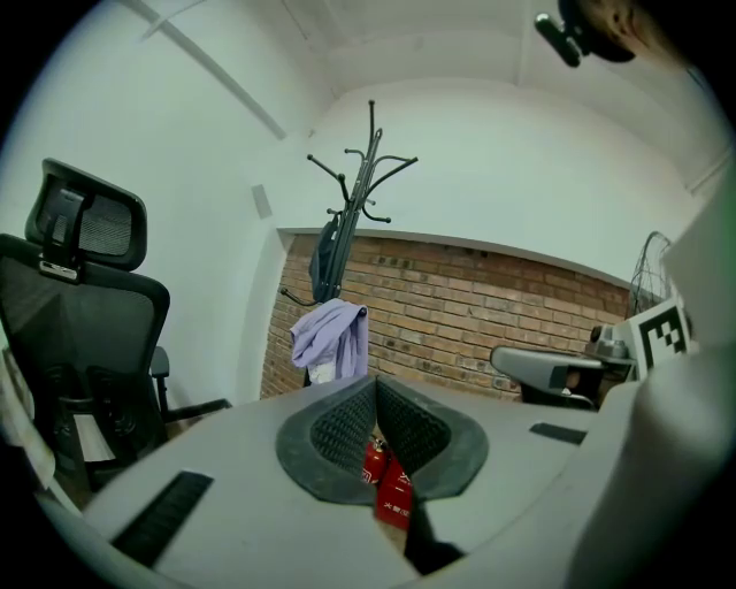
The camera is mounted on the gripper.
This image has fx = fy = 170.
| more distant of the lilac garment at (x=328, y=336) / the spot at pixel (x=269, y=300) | spot at pixel (x=269, y=300) |
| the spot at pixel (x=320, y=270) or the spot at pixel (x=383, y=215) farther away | spot at pixel (x=383, y=215) |
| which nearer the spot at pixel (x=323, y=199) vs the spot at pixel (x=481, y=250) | spot at pixel (x=481, y=250) |
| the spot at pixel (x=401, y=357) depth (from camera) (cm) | 79.9 |
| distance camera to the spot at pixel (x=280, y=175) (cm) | 106.5 |
